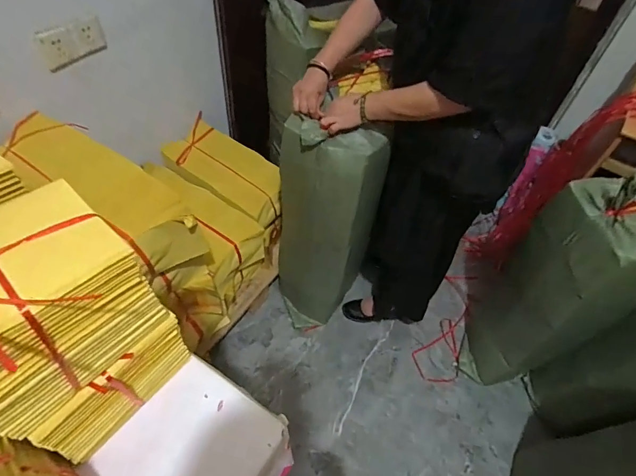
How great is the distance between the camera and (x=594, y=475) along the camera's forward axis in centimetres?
92.8

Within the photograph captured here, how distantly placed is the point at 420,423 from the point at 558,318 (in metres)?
0.62

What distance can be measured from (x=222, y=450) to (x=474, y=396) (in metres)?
1.22

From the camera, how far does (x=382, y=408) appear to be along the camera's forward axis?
1.40 m

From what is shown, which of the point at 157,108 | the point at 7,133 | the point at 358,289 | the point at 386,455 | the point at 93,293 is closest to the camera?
the point at 93,293

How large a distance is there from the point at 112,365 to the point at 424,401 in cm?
128.5

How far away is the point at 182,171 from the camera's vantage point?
1.50 meters

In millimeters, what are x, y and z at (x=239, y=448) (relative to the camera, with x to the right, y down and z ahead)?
(-98, 262, 489)

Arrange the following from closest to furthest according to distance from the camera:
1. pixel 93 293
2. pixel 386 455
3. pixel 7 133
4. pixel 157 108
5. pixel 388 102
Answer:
pixel 93 293 < pixel 388 102 < pixel 7 133 < pixel 386 455 < pixel 157 108

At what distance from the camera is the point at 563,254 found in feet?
3.21

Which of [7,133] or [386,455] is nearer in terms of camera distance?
[7,133]

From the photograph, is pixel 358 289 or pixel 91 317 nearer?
pixel 91 317

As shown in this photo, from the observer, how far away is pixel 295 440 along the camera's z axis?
131.0 cm

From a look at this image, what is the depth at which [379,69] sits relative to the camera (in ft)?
3.89

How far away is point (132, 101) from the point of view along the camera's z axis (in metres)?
1.33

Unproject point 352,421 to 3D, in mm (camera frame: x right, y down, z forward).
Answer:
(120, 634, 1357)

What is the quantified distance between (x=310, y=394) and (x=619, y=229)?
1051 millimetres

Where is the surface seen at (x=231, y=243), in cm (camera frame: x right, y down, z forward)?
(-27.2, 1.6, 123.2)

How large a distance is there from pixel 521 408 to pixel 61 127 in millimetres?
1725

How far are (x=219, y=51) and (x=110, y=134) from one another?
1.744 ft

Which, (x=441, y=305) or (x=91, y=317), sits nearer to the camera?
(x=91, y=317)

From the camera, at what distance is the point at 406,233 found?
1.17 metres

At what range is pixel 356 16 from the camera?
966 mm
